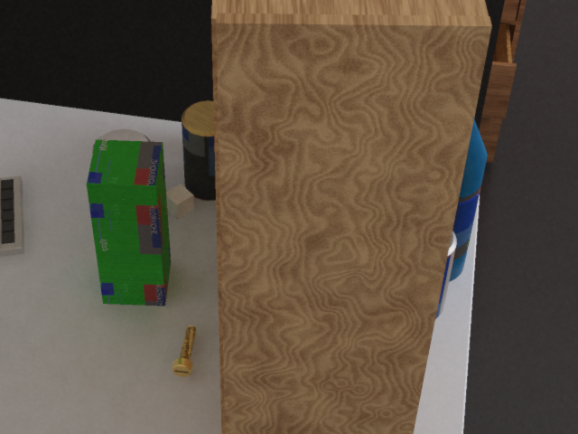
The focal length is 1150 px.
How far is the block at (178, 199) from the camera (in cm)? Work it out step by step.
Real size: about 3.6 cm
Edge pixels: (172, 189), (186, 213)
Size in the image = sqrt((186 - 172)^2 + (213 - 189)^2) = 28 px
Distance from the camera = focal length * real size / size in the image = 1150 * 3.6 / 28 = 147.9 cm
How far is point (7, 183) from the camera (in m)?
1.49
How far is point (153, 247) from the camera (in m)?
1.30
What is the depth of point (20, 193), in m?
1.49
